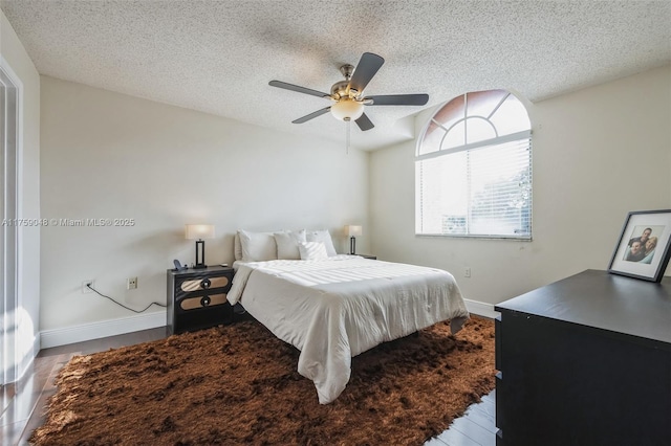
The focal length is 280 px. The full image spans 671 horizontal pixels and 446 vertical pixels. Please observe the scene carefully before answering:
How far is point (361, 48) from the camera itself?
2.13 m

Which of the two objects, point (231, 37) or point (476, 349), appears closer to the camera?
point (231, 37)

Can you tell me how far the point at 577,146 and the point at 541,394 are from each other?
2.88 meters

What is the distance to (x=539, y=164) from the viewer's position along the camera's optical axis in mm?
2979

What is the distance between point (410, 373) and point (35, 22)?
3.54 meters

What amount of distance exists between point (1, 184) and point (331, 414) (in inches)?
106

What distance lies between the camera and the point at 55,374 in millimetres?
2018

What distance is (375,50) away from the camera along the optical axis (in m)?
2.18

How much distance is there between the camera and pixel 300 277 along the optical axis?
7.65 feet

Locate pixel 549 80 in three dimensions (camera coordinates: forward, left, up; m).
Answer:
(2.56, -1.97, 1.31)

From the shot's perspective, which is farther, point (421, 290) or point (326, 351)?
point (421, 290)

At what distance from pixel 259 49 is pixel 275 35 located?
0.78 ft

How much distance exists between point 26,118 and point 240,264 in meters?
2.10

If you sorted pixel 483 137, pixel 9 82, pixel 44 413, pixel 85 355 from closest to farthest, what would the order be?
pixel 44 413, pixel 9 82, pixel 85 355, pixel 483 137

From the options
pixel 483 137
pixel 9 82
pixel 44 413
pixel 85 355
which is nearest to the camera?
pixel 44 413

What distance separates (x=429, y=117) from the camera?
13.3 ft

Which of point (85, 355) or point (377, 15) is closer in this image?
point (377, 15)

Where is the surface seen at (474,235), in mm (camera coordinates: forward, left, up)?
(3527, -1753, -152)

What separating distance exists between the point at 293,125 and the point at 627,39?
126 inches

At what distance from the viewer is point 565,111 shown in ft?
9.22

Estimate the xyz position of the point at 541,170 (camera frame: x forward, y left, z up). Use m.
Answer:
(2.96, -2.18, 0.56)

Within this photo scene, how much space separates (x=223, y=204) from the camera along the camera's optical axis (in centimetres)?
351

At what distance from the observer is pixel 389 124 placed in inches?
146
